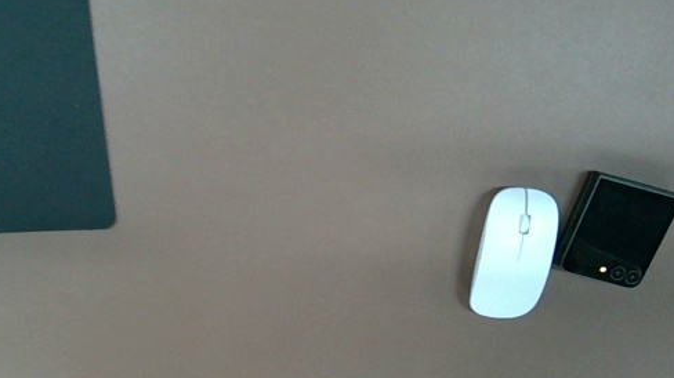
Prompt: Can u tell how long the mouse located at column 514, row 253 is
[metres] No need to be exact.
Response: 0.11 m.

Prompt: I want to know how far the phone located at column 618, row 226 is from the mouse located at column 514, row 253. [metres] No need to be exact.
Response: 0.09 m.

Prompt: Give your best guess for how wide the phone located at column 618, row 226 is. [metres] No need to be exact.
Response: 0.08 m.

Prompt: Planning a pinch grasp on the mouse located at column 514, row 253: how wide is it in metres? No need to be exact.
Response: 0.06 m.

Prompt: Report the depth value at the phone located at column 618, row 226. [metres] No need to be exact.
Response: 0.43 m.

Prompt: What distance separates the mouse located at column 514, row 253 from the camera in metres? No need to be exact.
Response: 0.42 m.

